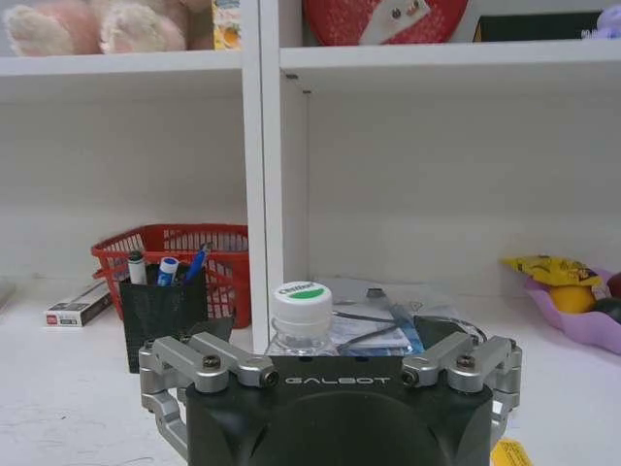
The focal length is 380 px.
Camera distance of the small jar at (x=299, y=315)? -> That's 0.192 m.
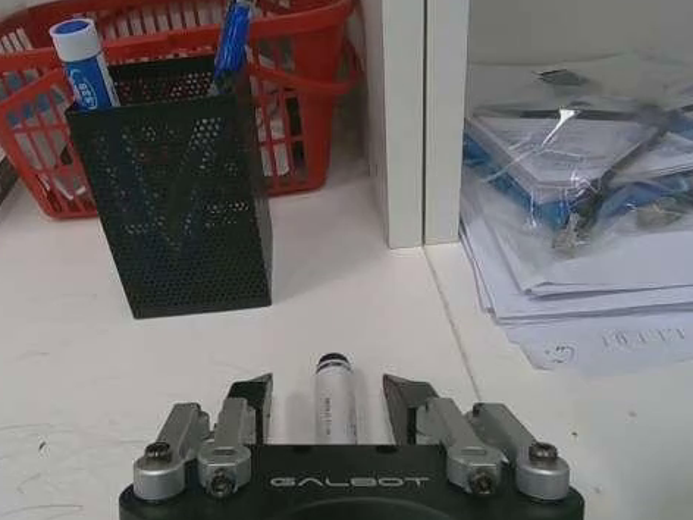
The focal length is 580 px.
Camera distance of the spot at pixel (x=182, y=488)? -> That's 0.118 m.
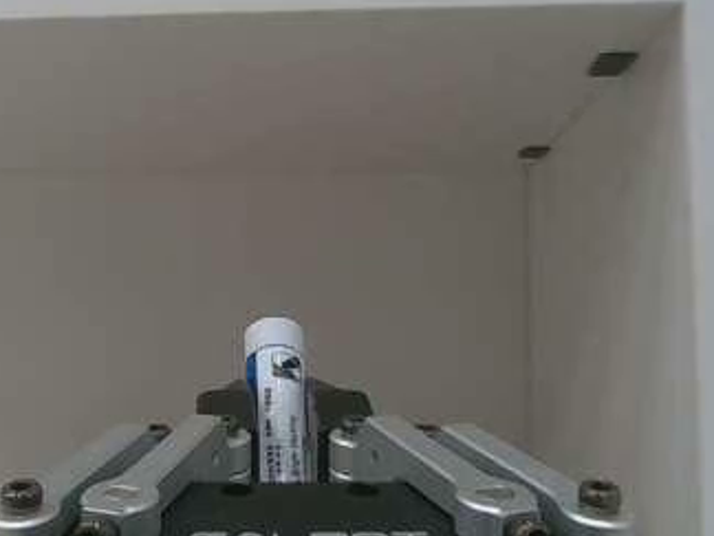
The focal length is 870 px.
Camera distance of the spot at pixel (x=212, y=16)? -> That's 0.233 m.
